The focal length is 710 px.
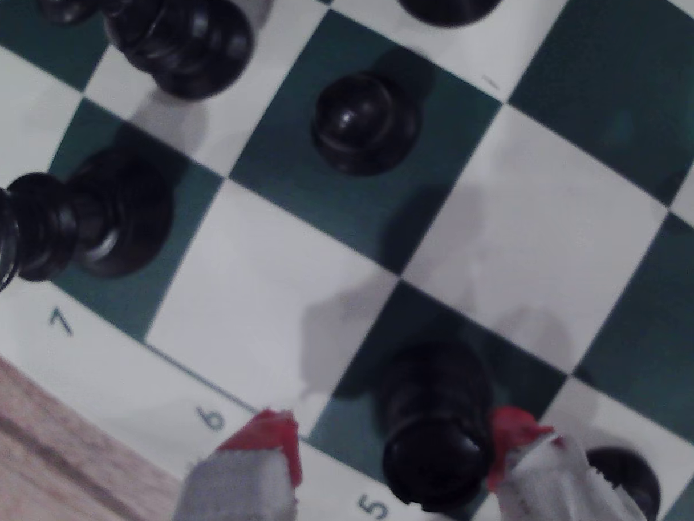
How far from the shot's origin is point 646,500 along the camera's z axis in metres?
0.12

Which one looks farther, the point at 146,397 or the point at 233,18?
the point at 146,397

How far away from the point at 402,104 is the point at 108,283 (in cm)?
6.8

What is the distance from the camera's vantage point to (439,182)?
0.12 meters

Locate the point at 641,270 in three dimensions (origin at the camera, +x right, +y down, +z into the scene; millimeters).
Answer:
(54, 2, 123)

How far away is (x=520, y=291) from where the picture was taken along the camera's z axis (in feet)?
0.41

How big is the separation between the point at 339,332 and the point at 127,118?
0.192ft

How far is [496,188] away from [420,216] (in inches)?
0.57

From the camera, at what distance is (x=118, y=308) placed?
133 millimetres

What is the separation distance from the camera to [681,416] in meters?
0.13

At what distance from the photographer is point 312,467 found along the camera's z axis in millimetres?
135

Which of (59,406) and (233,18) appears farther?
(59,406)

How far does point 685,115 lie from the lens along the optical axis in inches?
4.61

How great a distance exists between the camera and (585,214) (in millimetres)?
122

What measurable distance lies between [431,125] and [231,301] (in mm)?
49

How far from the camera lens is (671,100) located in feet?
0.38

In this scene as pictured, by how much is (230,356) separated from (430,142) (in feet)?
0.18

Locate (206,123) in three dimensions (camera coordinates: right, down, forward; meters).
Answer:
(-0.026, -0.025, 0.126)

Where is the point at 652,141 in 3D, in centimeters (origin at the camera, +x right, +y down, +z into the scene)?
(5.6, -2.3, 11.9)

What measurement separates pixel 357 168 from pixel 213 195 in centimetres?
2.8
